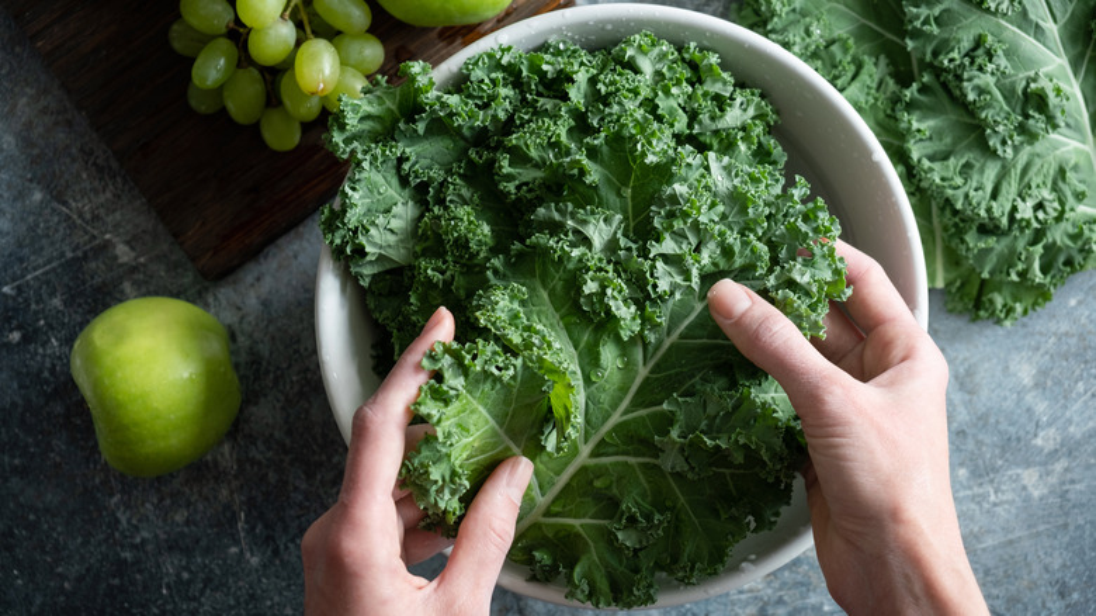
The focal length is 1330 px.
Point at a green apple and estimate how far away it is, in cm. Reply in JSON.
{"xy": [156, 383], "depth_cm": 54.9}
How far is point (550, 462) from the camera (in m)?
0.455
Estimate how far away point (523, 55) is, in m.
0.484
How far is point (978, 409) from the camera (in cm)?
61.5
